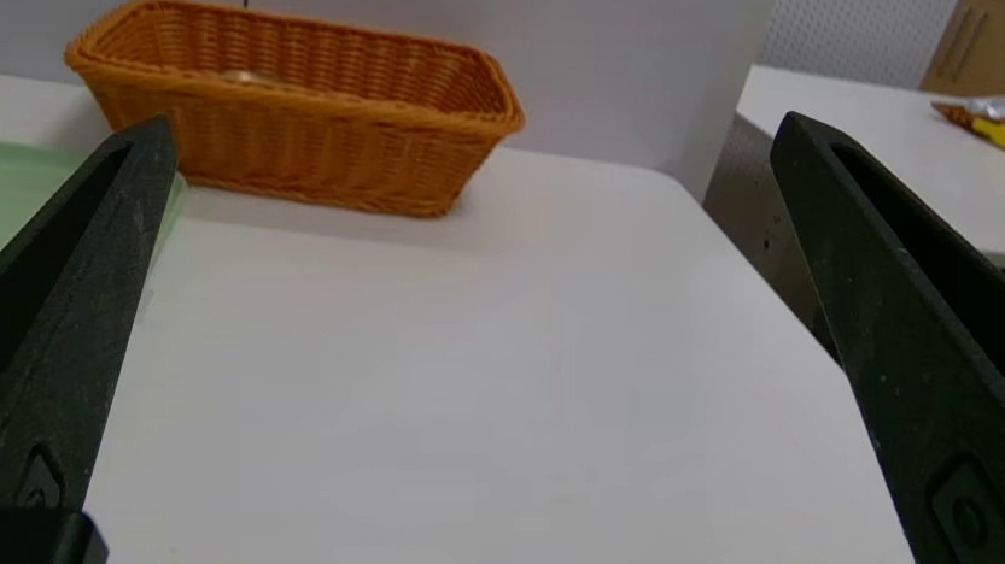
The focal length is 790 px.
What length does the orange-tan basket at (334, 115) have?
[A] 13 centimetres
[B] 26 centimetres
B

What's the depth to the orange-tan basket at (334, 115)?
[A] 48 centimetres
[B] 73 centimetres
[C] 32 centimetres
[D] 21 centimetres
A

